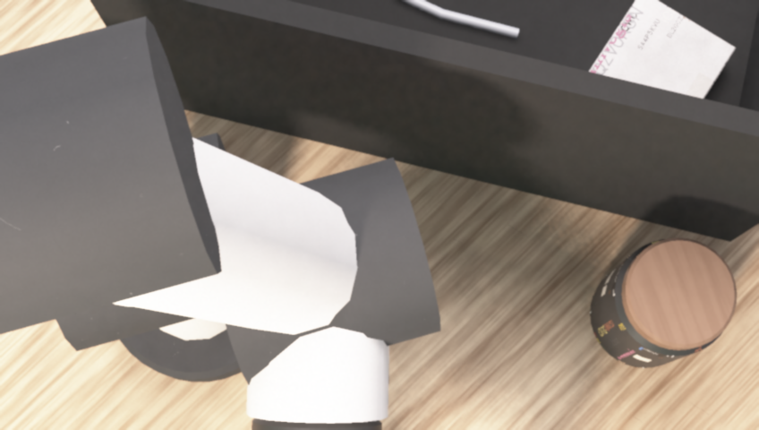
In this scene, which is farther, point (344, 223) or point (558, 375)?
point (558, 375)

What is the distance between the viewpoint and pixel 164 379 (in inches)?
31.22

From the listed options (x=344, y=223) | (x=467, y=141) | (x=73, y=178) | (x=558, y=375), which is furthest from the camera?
(x=558, y=375)

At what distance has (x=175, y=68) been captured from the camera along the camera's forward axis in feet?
2.417

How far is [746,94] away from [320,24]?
34.2 cm

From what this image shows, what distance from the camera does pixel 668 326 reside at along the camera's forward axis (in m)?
0.688

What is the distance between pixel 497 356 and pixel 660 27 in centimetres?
24.3

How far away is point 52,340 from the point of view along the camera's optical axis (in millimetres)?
798

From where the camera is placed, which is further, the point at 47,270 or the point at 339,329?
the point at 339,329

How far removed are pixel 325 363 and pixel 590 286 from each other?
11.75 inches

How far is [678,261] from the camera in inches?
27.37

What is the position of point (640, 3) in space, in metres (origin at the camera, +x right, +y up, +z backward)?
(0.174, 0.141, -0.812)

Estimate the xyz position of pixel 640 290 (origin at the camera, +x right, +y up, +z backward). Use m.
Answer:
(0.148, -0.043, -0.692)

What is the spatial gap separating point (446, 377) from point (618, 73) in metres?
0.229

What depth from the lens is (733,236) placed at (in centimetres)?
79.5

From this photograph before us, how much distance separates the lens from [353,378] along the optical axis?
1.840 ft

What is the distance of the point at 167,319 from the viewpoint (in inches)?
23.62
